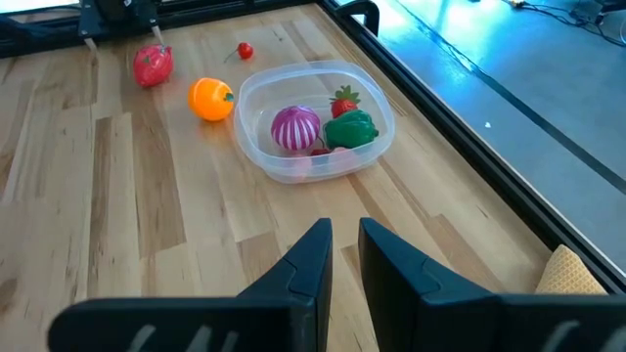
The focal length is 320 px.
The direction the larger red fruit at pixel (153, 64) must move sideways to be horizontally centred in the image is right.
In image terms, the vertical direction the larger red fruit at pixel (153, 64) must move to reach the magenta striped bulb is down.
Sliding the small red cherry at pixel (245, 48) over to the green pepper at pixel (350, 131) would move it in the image in this vertical direction: down.
From the camera's view, relative to the green pepper, the larger red fruit at pixel (153, 64) is on the left.
Relative to the green pepper, the orange fruit at pixel (211, 97) is on the left in the image.
Left/right direction to push the larger red fruit at pixel (153, 64) to the magenta striped bulb: right.
For the green pepper to get to the small red cherry, it must be dragged across the image to the left.
